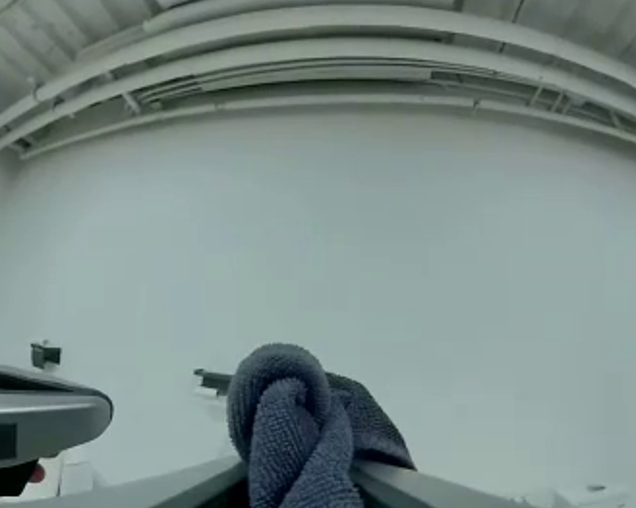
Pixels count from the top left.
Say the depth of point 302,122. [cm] I'd say 150.2 centimetres.
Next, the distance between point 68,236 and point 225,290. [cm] The distance is about 115.8 centimetres.
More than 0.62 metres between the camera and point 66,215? yes
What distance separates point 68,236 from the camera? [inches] Approximately 57.0 inches.
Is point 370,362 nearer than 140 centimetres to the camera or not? yes
